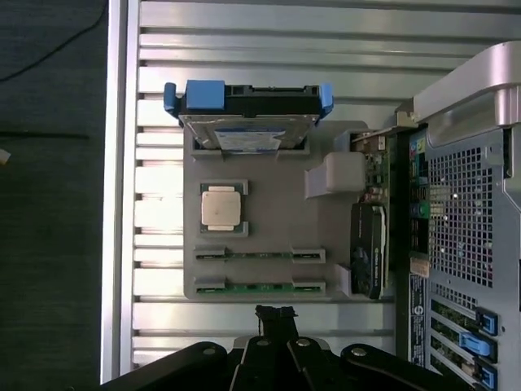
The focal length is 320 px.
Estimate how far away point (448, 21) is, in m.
0.394
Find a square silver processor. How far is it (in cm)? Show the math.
Pixel: (221, 199)
Endpoints: (221, 186), (221, 230)
Span in the image = 230 − 186 = 44 px
Real span ≈ 5.0 cm
Depth = focal length × real span ÷ span in the image = 320 × 5.0 ÷ 44 = 36.4 cm
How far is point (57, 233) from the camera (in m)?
1.204
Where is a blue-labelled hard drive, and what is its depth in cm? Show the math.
Pixel: (230, 118)
Endpoints: (172, 114), (318, 120)
Span in the image = √((318 − 172)² + (120 − 114)²) = 146 px
Real span ≈ 10.8 cm
Depth = focal length × real span ÷ span in the image = 320 × 10.8 ÷ 146 = 23.7 cm
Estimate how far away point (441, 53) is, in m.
0.392
